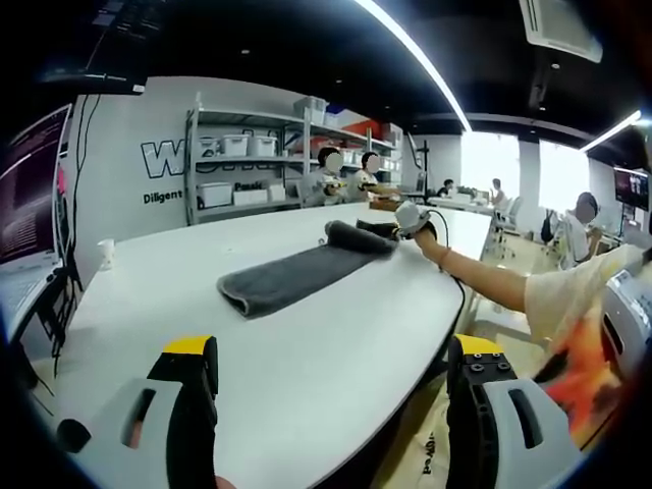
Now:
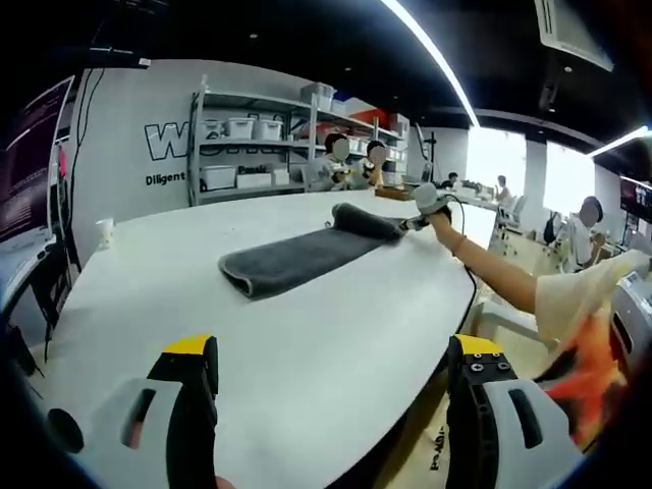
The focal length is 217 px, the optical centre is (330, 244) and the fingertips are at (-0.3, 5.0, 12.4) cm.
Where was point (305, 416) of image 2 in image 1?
[298, 423]
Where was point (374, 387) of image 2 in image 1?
[362, 395]
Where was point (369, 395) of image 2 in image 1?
[357, 402]
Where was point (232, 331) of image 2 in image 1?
[231, 349]
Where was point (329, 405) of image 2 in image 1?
[320, 413]
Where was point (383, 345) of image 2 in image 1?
[372, 356]
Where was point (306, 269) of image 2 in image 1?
[300, 287]
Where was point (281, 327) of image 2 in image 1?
[276, 343]
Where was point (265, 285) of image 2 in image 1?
[260, 304]
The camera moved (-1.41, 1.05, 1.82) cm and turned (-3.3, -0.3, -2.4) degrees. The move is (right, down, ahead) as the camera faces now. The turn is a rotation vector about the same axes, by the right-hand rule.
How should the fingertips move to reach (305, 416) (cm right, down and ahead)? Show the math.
Same point in image 1: (298, 423)
Lens distortion: too large to triangulate
Depth ≈ 13.2 cm
Right of the camera ≈ -2.0 cm
Down from the camera ≈ 13.7 cm
From the fingertips = (right, down, depth) − fingertips = (-2.0, 13.7, 13.2) − (-0.3, 5.0, 12.4) = (-1.7, 8.7, 0.8) cm
Would closing now pinch that exact spot? no
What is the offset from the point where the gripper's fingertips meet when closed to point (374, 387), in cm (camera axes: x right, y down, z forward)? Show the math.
Same point in image 1: (362, 395)
Lens distortion: too large to triangulate
Depth ≈ 16.2 cm
Right of the camera ≈ 4.0 cm
Down from the camera ≈ 12.9 cm
From the fingertips = (right, down, depth) − fingertips = (4.0, 12.9, 16.2) − (-0.3, 5.0, 12.4) = (4.3, 7.9, 3.8) cm
Would closing now pinch that exact spot? no
